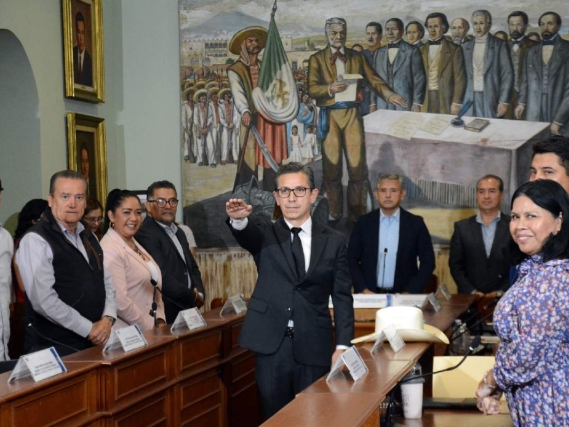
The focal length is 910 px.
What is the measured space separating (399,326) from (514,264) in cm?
88

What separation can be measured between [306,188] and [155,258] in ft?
6.54

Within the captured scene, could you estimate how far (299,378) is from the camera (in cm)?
403

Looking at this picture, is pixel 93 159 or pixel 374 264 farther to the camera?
pixel 93 159

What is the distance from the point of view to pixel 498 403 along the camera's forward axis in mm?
3025

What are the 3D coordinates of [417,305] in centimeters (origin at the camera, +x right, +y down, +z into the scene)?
(85, 59, 582)

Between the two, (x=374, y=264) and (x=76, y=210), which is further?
(x=374, y=264)

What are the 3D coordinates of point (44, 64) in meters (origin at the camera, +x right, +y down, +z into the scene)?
(-1.98, -1.23, 7.52)

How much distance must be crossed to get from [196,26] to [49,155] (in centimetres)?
215

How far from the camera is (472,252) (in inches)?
276

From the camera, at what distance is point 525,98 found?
27.2ft

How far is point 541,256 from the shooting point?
2.90m

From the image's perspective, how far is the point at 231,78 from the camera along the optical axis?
8782 millimetres

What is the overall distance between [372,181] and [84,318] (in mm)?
4525

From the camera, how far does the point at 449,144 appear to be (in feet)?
27.7

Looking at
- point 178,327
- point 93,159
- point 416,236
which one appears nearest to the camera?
point 178,327

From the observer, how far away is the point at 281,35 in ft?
28.6

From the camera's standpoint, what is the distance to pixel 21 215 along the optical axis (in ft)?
21.4

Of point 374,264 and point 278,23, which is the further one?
point 278,23

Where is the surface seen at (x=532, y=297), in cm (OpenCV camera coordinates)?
(77, 26, 281)

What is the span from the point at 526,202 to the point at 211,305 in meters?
4.75

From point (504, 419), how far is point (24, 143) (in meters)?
5.03

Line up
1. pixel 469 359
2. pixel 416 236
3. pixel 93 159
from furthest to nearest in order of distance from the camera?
pixel 93 159 > pixel 416 236 > pixel 469 359
